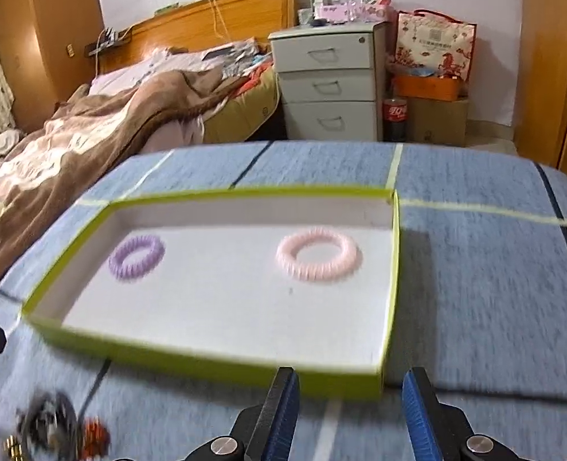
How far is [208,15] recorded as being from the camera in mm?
1636

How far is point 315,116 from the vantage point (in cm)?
139.0

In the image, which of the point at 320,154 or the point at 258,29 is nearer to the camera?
the point at 320,154

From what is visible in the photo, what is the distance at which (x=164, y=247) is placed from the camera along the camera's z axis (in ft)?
0.97

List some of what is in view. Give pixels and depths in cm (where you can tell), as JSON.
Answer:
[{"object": "cola bottle", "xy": [397, 118], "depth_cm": 140.5}, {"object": "pink coil tie", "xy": [318, 256]}, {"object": "white three-drawer cabinet", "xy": [331, 87], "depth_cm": 128.8}, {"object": "blue checked cloth", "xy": [495, 307], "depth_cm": 18.1}]

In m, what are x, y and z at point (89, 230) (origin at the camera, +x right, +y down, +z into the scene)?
(-0.189, -0.008, 0.306)

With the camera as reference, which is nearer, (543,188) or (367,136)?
(543,188)

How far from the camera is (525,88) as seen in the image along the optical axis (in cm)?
112.8

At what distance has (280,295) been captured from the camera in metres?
0.22

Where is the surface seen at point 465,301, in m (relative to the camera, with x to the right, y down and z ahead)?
(0.110, 0.041, 0.191)

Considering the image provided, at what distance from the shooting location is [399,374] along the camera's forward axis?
0.534ft

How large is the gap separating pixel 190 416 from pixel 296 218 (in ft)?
0.55

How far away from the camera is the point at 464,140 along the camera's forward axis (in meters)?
1.44

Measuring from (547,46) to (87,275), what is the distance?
51.07 inches

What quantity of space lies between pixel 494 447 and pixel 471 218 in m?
0.23

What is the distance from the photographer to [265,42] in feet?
5.23

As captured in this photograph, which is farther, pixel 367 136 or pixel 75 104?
pixel 75 104

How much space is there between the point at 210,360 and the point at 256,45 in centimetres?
168.5
